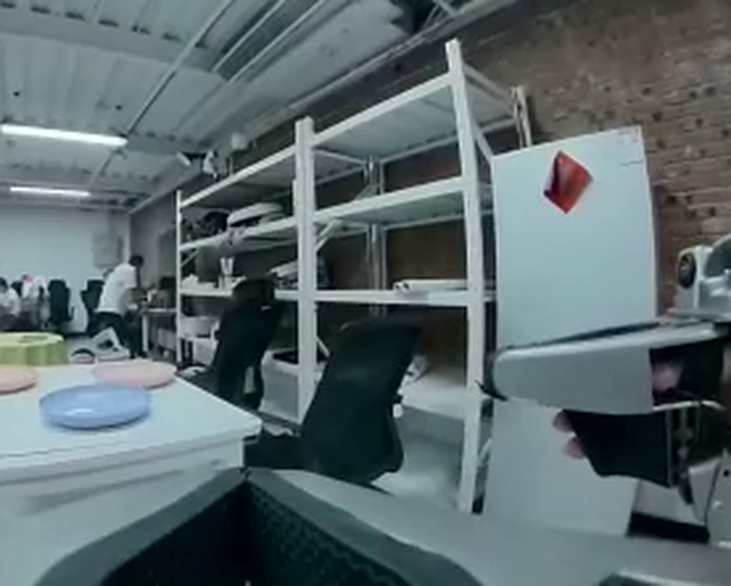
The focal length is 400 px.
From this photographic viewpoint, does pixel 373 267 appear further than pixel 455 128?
Yes

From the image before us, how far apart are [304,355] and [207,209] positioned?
7.720ft

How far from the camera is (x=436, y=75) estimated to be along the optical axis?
7.568 feet

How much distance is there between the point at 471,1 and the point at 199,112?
298.9 centimetres

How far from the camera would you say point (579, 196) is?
1.308m

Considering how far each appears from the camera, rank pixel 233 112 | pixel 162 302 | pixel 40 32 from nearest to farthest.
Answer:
pixel 40 32, pixel 233 112, pixel 162 302

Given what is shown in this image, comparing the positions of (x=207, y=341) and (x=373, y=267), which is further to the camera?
(x=207, y=341)

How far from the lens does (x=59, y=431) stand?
0.600 metres

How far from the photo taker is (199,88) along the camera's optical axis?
319.5 cm

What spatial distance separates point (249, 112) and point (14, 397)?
12.475ft

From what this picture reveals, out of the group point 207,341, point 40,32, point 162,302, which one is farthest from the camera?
point 162,302

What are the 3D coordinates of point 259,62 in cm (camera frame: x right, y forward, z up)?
(-67.7, 250.0, 164.8)

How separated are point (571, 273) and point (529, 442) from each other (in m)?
0.618

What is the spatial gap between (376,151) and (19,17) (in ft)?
8.253

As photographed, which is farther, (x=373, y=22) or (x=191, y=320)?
(x=191, y=320)

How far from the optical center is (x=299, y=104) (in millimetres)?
3006

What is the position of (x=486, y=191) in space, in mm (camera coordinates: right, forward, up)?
(523, 1701, 420)

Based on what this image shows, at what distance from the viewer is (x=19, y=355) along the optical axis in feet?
5.487

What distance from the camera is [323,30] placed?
2.123 meters

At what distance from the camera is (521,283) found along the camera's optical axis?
1.454m

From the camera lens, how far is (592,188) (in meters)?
1.277

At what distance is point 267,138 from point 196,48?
1.155 metres

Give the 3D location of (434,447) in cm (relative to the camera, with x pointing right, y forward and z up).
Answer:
(42.2, 233.9, -89.5)
